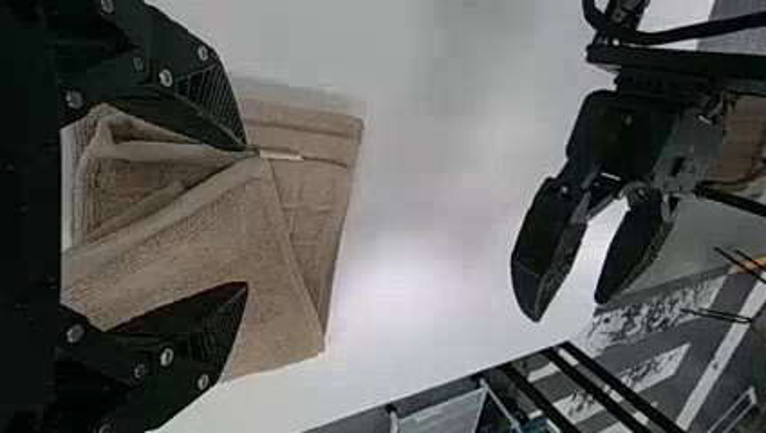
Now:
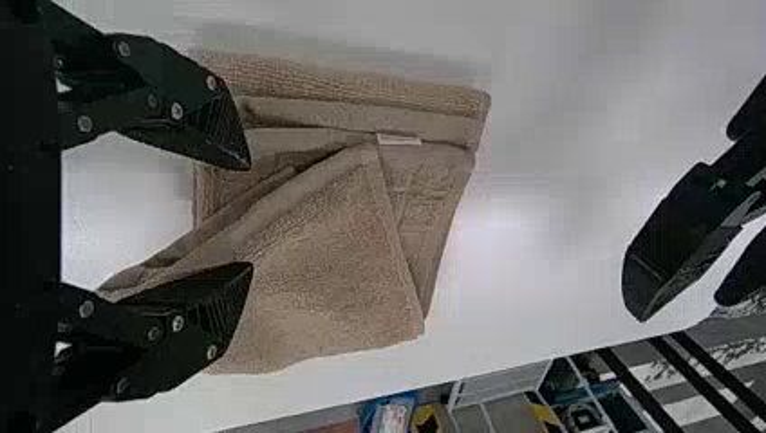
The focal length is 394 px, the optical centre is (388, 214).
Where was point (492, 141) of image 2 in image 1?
[369, 163]
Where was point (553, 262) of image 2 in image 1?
[442, 276]
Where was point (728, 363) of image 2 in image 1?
[635, 386]
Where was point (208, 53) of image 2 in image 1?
hidden
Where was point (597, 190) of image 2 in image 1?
[468, 207]
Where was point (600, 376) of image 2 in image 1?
[529, 415]
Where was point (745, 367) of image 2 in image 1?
[648, 388]
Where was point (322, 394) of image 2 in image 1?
out of view
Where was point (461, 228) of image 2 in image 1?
[350, 245]
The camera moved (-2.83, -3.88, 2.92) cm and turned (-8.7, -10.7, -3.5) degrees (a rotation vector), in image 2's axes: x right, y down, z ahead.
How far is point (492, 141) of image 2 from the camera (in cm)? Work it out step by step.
Same point in image 1: (369, 163)
Lens distortion: small
Corrected for the turn = (369, 163) rotated by (8.7, 10.7, 3.5) degrees = (449, 101)
Shift in x = 449 - 492 = -43 px
Pixels from centre = 449 - 388 = 61 px
Depth = (focal length · move right - pixels from centre · move ahead) / shift = (394 · (-2.83) - 61 · 2.92) / (-43) = (-1115.02 - 178.12) / (-43) = -1293.14 / (-43) = 30.1 cm
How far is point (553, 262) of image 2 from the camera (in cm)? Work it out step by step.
Same point in image 1: (442, 276)
Lens distortion: small
Corrected for the turn = (442, 276) rotated by (8.7, 10.7, 3.5) degrees = (516, 222)
Shift in y = 222 - 262 = -40 px
Pixels from centre = 222 - 214 = 8 px
Depth = (focal length · move down - pixels from centre · move ahead) / shift = (394 · (-3.88) - 8 · 2.92) / (-40) = (-1528.72 - 23.36) / (-40) = -1552.08 / (-40) = 38.8 cm
